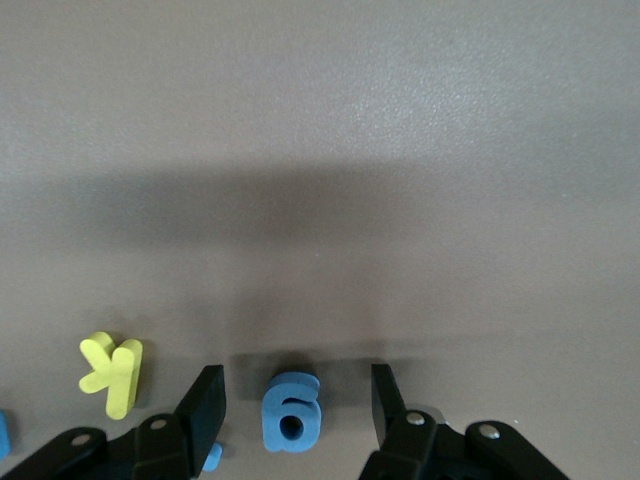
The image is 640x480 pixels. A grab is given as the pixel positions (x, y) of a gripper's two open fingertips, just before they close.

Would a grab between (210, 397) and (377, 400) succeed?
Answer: Yes

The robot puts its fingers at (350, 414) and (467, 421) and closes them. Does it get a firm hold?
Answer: No

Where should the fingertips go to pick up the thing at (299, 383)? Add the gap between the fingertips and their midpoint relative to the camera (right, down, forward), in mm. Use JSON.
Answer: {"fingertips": [[240, 407], [347, 410]], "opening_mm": 45, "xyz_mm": [-12, 69, 159]}

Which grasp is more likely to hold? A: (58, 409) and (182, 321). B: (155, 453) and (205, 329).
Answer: A

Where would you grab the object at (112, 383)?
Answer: [[63, 361], [164, 385]]

